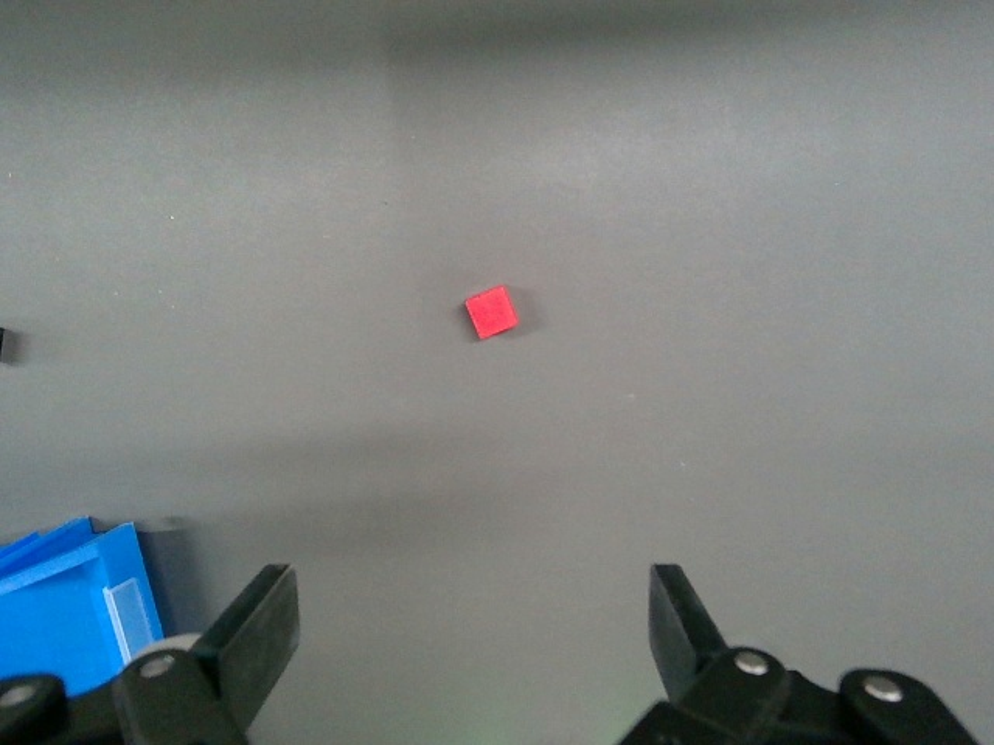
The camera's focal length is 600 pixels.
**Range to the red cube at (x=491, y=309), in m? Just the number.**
0.55

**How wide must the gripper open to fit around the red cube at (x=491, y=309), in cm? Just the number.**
4

